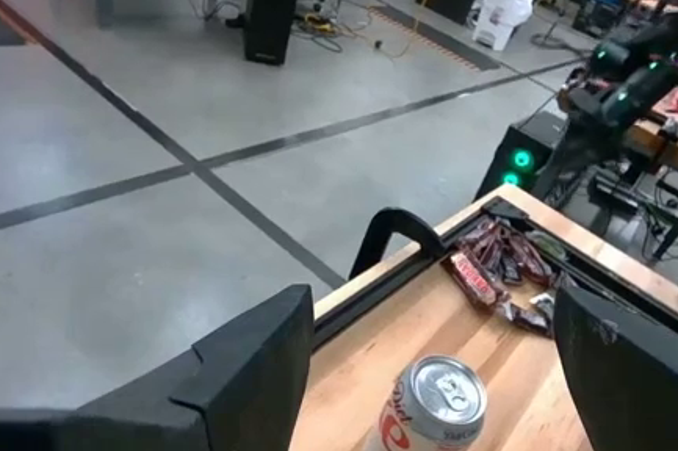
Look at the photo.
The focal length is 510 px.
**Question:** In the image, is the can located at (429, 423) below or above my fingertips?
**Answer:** Below.

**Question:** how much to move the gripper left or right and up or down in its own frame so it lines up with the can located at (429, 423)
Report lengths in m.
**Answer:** Right by 0.012 m, then down by 0.173 m.

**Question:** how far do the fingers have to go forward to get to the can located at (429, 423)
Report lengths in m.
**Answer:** 0.161 m.

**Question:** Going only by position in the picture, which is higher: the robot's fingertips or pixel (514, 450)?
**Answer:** The robot's fingertips.

